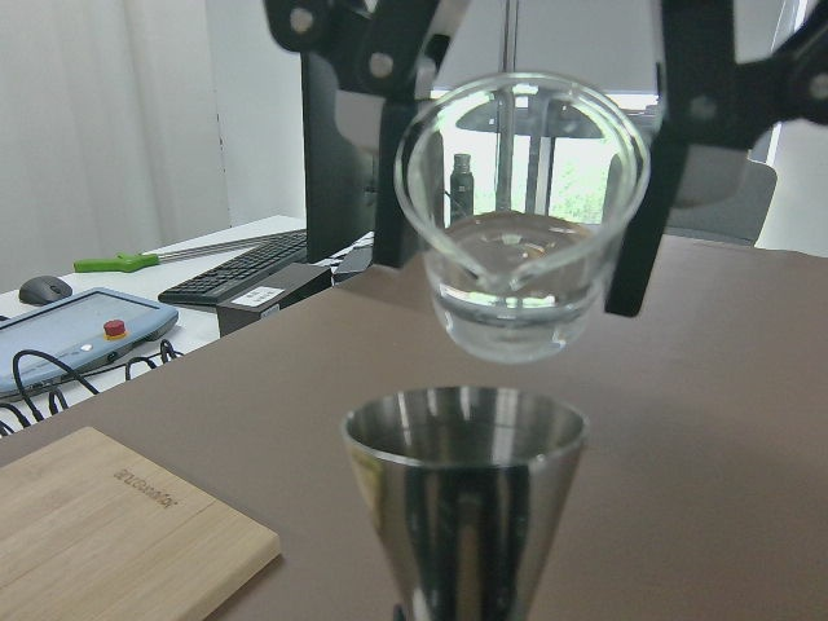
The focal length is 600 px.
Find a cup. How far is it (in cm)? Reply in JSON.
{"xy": [553, 161], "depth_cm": 12.5}
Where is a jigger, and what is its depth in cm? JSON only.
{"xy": [463, 468], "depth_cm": 14.0}
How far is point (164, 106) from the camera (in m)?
2.270
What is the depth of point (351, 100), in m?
0.132
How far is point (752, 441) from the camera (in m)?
0.542
